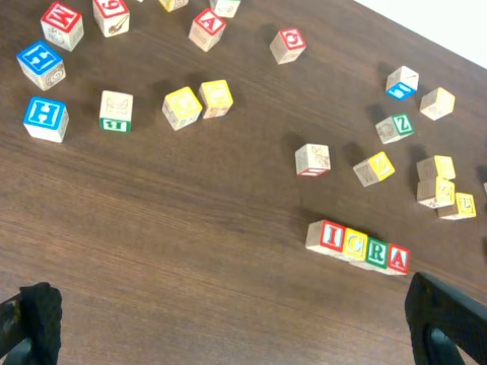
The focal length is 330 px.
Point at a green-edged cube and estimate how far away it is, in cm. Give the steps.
Pixel: (396, 128)
Endpoints: (390, 116), (399, 139)
Apparent size = sqrt((399 - 390)^2 + (139 - 116)^2) = 25 px
Real size ≈ 3.3 cm
Depth = focal length * real size / apparent size = 330 * 3.3 / 25 = 43.6 cm
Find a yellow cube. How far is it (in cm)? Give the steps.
Pixel: (215, 90)
Endpoints: (213, 81), (219, 116)
Apparent size = sqrt((219 - 213)^2 + (116 - 81)^2) = 36 px
Real size ≈ 4.0 cm
Depth = focal length * real size / apparent size = 330 * 4.0 / 36 = 36.7 cm
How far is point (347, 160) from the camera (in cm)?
43.7
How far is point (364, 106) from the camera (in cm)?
47.2
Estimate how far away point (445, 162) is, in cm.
44.6
